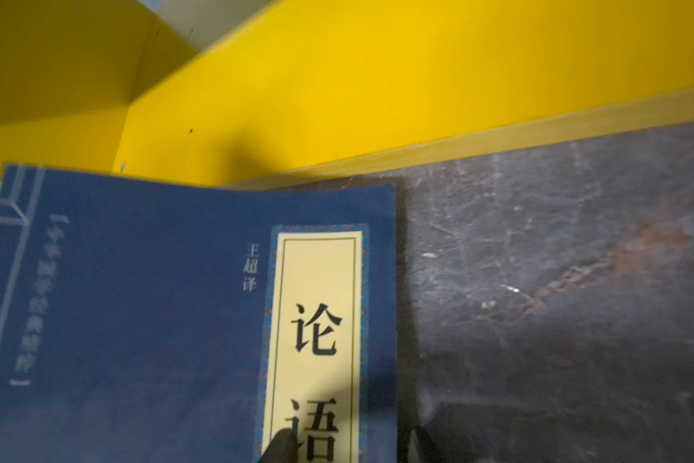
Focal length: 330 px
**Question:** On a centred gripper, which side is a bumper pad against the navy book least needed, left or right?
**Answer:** right

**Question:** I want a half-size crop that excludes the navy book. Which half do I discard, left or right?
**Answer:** left

